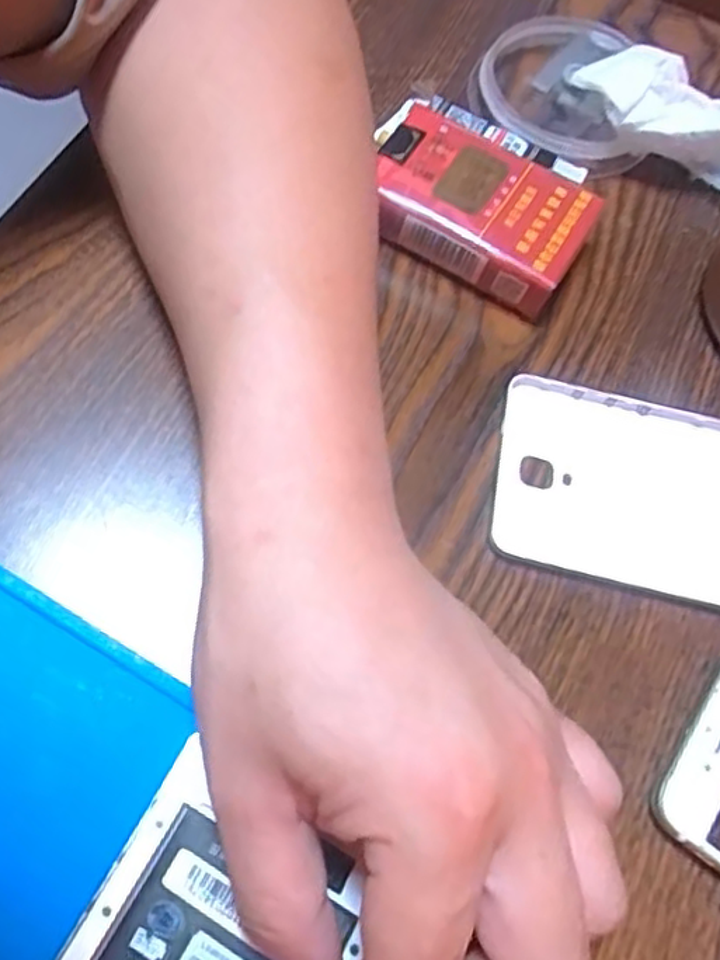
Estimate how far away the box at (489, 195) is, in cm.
31.5
